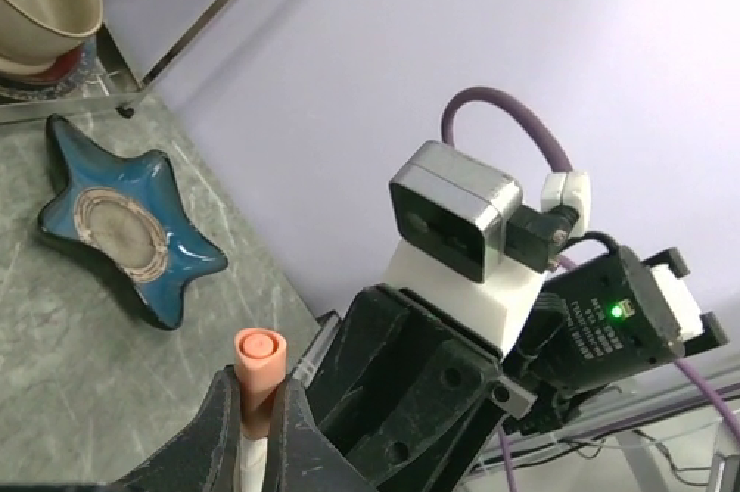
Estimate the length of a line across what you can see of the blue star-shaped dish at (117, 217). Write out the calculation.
True span: about 17.7 cm
Edge pixels: (49, 149), (198, 277)
Span in pixels = sqrt((198 - 49)^2 + (277 - 149)^2) = 196 px
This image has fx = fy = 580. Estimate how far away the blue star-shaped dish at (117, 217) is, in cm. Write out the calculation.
Depth = focal length * true span / span in pixels = 580 * 17.7 / 196 = 52.4 cm
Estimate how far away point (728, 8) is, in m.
0.559
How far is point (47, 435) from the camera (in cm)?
41.4
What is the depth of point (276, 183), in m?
0.792
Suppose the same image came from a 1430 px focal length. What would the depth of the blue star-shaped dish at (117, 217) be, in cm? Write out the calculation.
Depth = focal length * true span / span in pixels = 1430 * 17.7 / 196 = 129.1 cm
